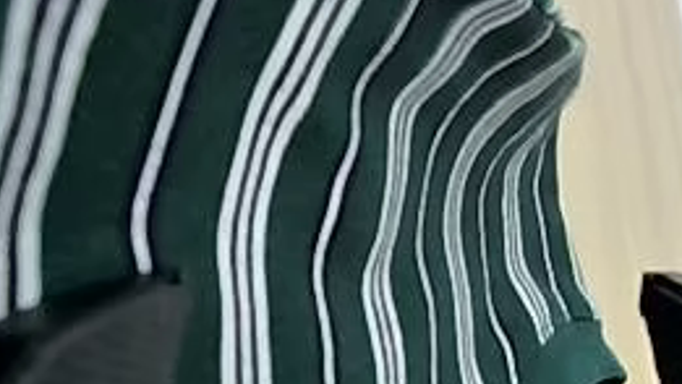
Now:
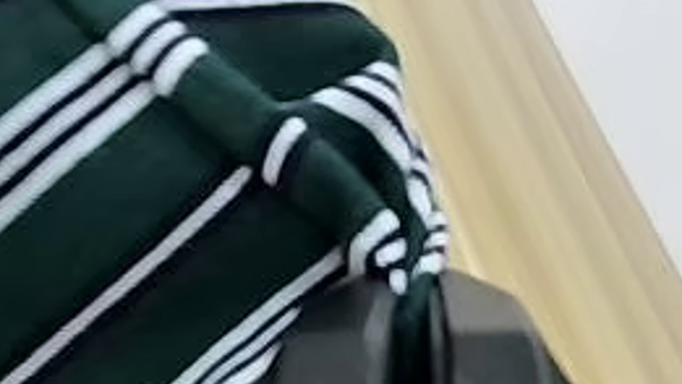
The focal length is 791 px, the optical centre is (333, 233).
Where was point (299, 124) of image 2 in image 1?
moved
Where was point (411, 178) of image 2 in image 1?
moved
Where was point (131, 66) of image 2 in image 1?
moved
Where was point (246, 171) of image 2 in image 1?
moved
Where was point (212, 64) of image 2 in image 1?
moved
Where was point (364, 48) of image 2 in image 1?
moved
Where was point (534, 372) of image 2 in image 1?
on the gripper
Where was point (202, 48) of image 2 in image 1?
moved
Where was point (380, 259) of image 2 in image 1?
moved
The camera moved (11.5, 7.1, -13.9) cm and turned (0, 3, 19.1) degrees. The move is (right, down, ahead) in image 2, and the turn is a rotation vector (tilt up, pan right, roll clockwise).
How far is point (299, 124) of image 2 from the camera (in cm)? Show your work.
Match in image 1: it moved, so can't triangulate
Estimated depth ≈ 10.8 cm
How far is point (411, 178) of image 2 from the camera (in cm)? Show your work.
Match in image 1: it moved, so can't triangulate
Estimated depth ≈ 11.1 cm
